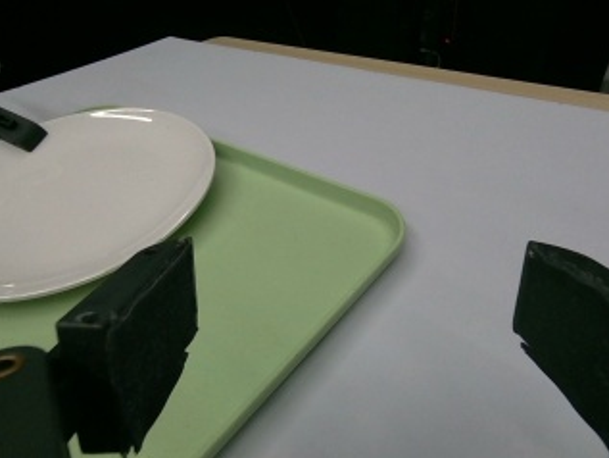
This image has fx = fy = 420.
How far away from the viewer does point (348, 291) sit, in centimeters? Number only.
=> 21.4
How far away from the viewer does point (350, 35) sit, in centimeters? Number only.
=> 147.8
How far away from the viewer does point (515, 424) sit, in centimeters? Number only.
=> 17.1
